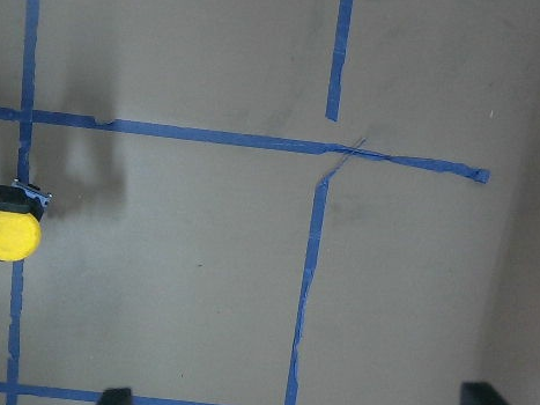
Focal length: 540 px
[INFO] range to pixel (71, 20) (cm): 41.3
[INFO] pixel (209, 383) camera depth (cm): 45.8
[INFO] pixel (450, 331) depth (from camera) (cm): 46.1
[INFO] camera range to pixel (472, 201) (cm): 44.7
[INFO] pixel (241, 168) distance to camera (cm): 43.5
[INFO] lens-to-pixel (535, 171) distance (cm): 44.6
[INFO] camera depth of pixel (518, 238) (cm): 45.3
